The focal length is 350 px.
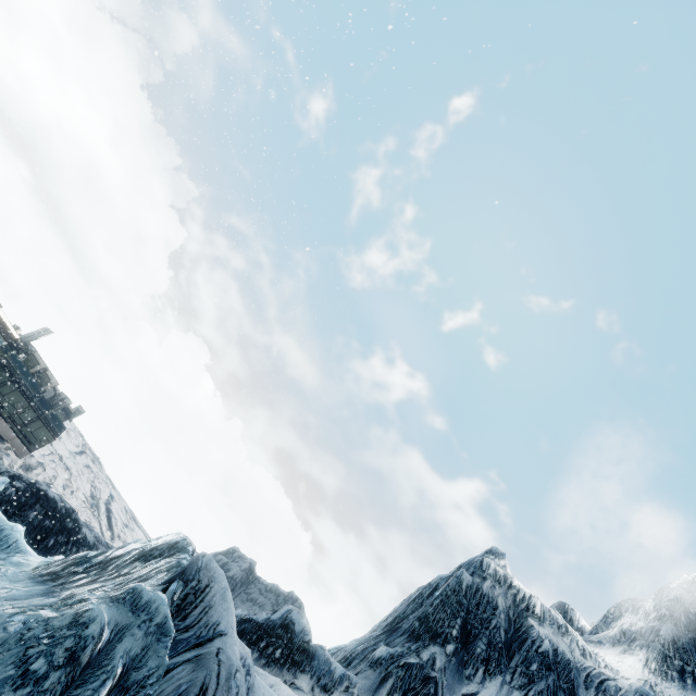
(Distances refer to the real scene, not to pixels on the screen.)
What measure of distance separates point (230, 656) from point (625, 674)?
24.6 meters

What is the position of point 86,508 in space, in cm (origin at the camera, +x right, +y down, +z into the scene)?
(-2882, 1767, 3834)

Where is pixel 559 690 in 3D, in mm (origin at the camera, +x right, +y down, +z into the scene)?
(9412, 15218, 15484)

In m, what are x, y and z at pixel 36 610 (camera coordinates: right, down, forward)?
(-3.35, 2.82, 3.74)

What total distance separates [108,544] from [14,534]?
24.8 metres

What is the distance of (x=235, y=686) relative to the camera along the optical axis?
14.0 feet

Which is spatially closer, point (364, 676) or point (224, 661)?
point (224, 661)

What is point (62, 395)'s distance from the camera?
103 ft

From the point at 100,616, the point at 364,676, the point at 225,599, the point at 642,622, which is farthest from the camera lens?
the point at 642,622

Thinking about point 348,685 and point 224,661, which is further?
point 348,685

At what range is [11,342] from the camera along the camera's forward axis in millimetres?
27906

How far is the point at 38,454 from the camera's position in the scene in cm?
3391

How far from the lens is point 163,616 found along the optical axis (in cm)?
466

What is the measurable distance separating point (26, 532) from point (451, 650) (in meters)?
22.0

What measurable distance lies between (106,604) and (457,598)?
19925 mm

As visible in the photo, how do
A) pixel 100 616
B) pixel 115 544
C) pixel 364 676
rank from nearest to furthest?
pixel 100 616 → pixel 364 676 → pixel 115 544

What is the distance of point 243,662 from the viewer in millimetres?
7355

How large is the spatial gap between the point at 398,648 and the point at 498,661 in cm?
466

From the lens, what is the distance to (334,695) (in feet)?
44.7

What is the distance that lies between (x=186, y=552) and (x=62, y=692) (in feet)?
10.2

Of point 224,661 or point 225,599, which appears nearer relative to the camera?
point 224,661

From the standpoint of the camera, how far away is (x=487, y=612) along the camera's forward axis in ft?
60.8

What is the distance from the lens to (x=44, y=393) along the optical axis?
124 feet
